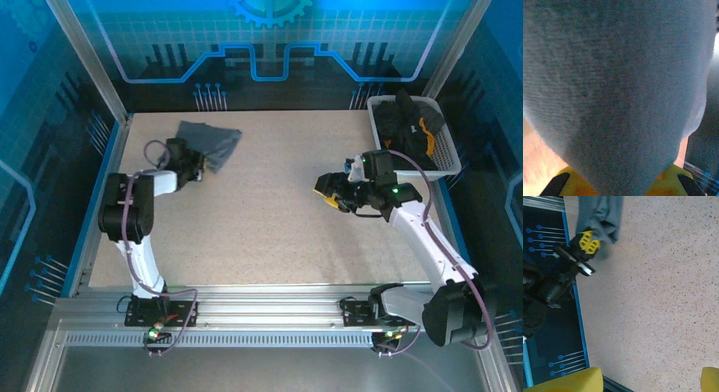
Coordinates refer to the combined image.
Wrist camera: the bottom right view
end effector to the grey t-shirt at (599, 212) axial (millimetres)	404
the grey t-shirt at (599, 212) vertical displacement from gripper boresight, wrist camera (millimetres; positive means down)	-84
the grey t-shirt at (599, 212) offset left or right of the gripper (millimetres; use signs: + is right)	-117
